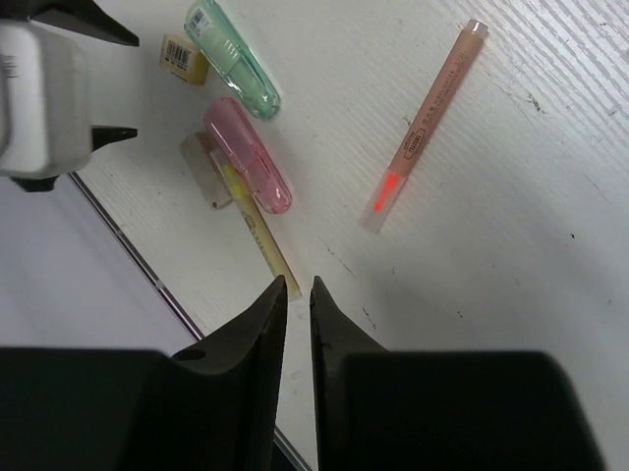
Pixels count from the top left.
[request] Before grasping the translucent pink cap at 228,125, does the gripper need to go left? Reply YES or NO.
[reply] YES
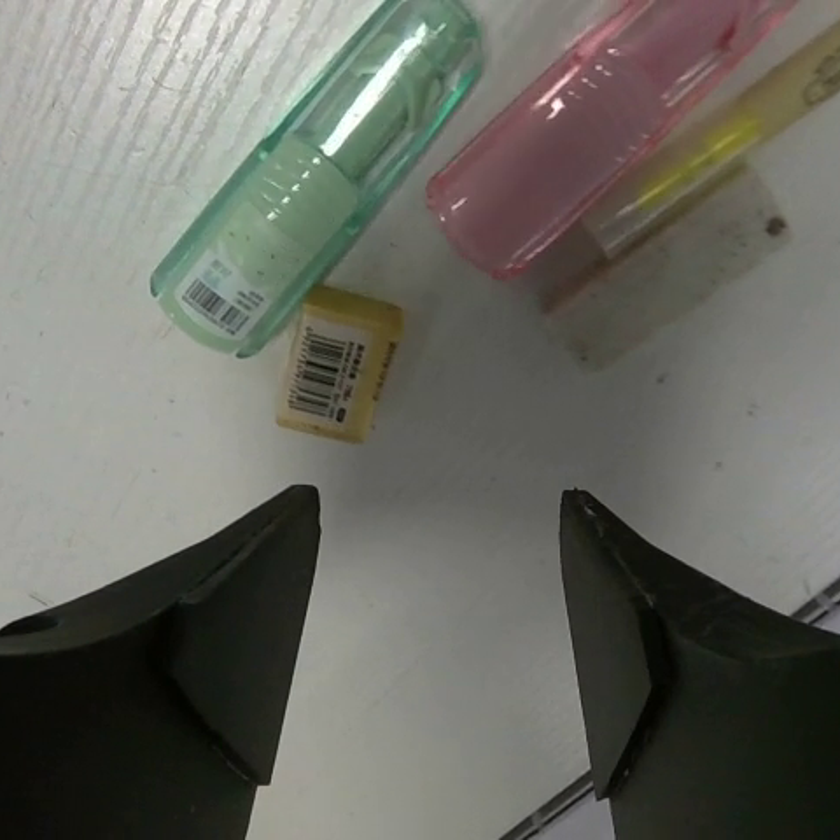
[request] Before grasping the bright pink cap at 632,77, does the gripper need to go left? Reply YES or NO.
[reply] NO
